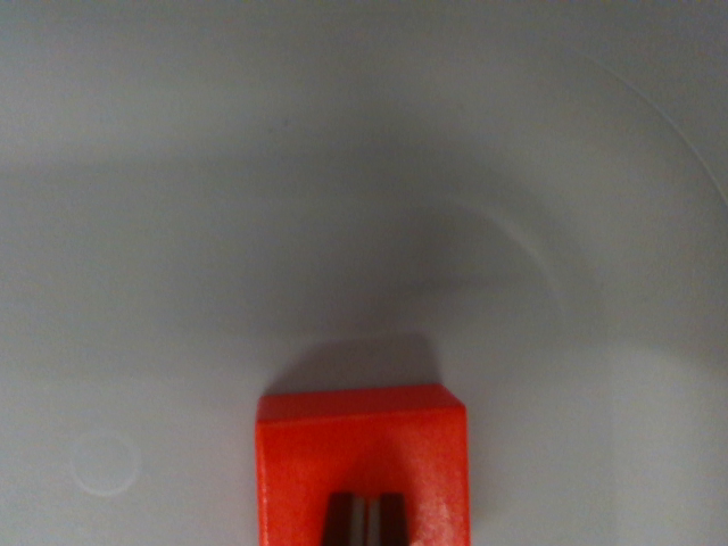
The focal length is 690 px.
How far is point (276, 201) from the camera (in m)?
0.155
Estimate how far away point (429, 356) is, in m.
0.163
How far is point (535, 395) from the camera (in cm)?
16.7
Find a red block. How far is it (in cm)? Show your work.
Pixel: (370, 443)
Edges: (258, 470), (467, 464)
Apparent span = √((467 − 258)² + (470 − 464)²) = 209 px
Actual span ≈ 4.3 cm
Depth = focal length × actual span ÷ apparent span = 690 × 4.3 ÷ 209 = 14.2 cm
